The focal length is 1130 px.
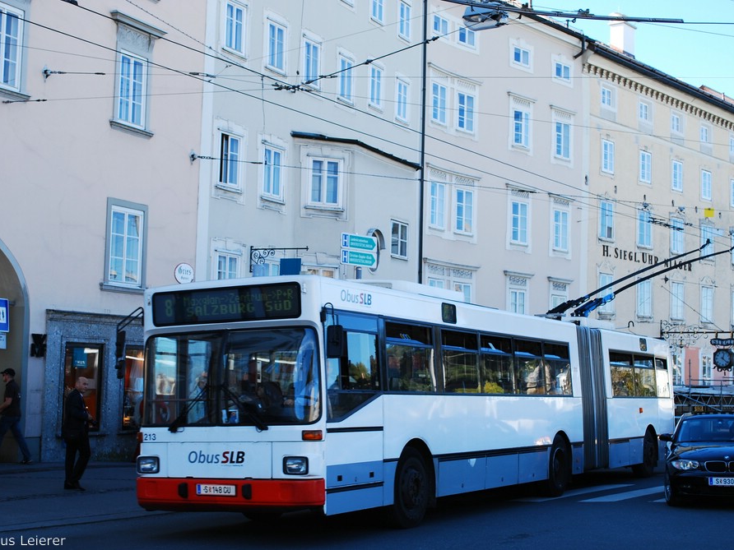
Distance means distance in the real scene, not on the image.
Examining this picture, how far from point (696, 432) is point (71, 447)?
968cm

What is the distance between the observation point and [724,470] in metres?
15.9

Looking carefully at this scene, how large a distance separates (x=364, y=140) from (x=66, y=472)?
17.1 meters

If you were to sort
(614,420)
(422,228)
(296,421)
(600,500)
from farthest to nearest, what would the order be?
(422,228)
(614,420)
(600,500)
(296,421)

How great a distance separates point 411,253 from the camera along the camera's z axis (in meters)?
34.5

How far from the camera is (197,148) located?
26.9m

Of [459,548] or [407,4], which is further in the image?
[407,4]

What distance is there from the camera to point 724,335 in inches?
2069

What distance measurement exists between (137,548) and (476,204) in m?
28.1

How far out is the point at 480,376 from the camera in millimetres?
16109

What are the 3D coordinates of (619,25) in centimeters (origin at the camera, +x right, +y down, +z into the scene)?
(1140, -1127, 5101)

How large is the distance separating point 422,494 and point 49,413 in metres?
11.2

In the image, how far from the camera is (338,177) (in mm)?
30760

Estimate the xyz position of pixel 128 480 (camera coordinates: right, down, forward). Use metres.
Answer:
(-4.21, 3.64, 19.87)

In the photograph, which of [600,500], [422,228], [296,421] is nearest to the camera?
[296,421]

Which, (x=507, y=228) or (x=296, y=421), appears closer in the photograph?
(x=296, y=421)

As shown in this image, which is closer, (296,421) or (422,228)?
(296,421)

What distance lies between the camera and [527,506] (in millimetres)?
16787

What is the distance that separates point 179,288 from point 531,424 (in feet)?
23.3

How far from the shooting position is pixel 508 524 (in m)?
14.4

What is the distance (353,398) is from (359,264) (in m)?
10.2

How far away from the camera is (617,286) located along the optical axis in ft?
152

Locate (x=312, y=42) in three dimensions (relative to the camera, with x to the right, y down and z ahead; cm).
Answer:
(-150, -640, 3096)
